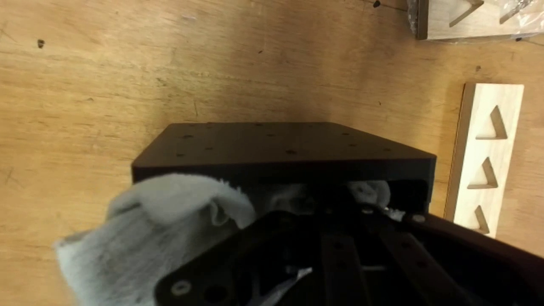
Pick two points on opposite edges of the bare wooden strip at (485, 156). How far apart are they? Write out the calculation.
Actual size ≈ 5.7 cm
Endpoints: (455, 151), (510, 161)
Apparent size = √((510 - 455)² + (161 - 151)²) = 56 px
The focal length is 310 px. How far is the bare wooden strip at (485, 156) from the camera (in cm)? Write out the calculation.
Distance = focal length × actual size / apparent size = 310 × 5.7 / 56 = 31.6 cm
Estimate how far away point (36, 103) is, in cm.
22.4
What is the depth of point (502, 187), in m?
0.307
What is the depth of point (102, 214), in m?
0.250
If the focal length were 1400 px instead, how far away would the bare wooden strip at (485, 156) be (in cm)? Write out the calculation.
Distance = focal length × actual size / apparent size = 1400 × 5.7 / 56 = 142.5 cm
